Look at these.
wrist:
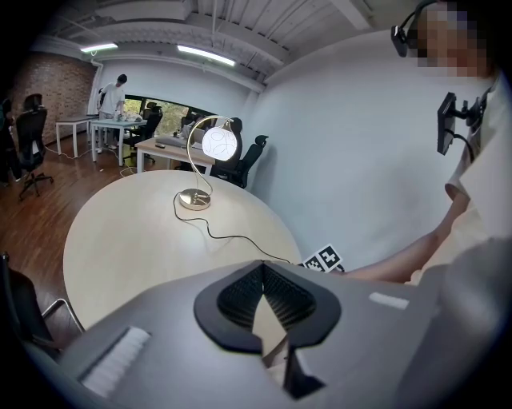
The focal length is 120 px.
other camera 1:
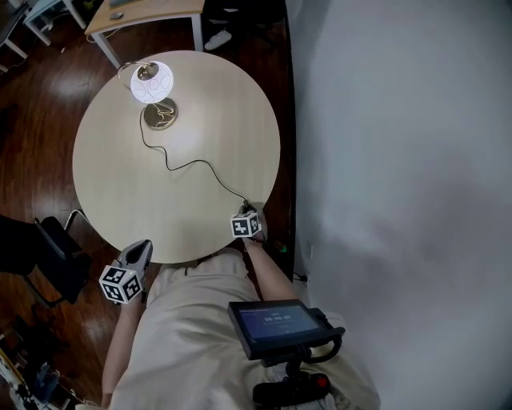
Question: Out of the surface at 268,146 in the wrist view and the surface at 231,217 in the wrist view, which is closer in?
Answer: The surface at 231,217 in the wrist view.

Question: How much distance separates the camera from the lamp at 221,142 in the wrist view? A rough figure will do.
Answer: 15 inches.

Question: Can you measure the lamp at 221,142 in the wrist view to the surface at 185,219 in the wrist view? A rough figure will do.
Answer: 13 inches.

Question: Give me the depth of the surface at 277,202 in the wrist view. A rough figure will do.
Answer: 52 inches.

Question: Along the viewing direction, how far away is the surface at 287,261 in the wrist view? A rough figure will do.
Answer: 19 inches.

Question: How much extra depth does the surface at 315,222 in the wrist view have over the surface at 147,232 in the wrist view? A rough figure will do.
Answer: 22 inches.

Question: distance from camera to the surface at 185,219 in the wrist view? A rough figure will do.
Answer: 17 inches.

